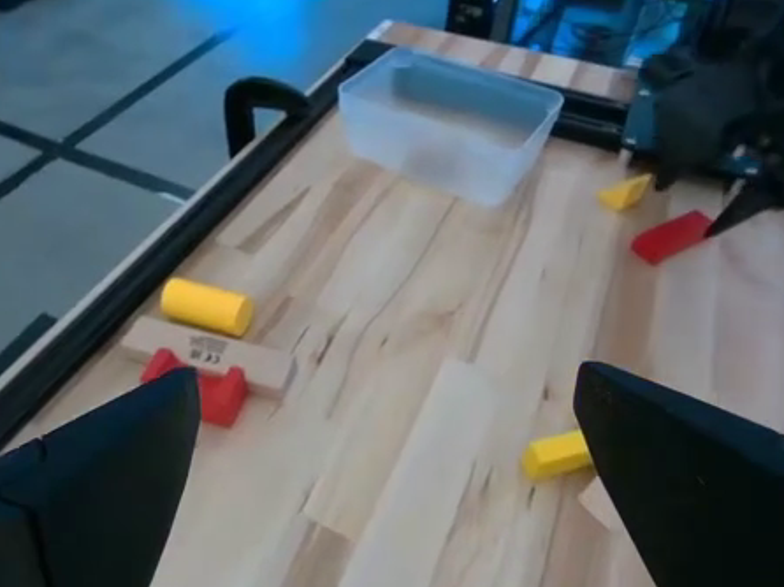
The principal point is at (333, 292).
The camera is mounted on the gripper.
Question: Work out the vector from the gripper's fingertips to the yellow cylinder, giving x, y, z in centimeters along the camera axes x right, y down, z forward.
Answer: [-10.9, -1.0, 30.5]

